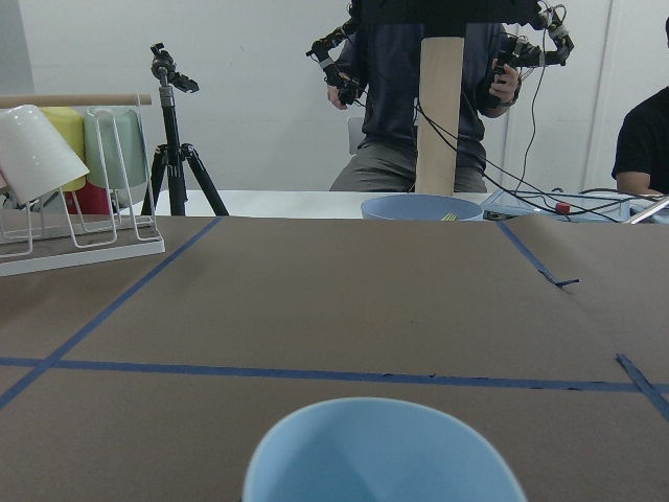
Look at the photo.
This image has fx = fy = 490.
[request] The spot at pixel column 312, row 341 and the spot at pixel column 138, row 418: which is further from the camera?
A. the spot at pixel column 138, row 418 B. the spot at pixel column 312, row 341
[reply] B
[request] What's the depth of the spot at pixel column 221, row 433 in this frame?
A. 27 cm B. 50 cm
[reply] A
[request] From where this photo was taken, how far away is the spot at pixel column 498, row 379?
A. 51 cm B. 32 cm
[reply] B
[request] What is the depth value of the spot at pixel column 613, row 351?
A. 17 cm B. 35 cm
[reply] B
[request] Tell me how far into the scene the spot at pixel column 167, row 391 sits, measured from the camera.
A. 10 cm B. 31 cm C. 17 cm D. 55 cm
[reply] B
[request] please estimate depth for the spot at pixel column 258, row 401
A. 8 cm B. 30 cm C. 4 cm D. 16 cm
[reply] B
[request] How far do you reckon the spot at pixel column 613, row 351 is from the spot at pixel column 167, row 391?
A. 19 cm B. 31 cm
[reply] B
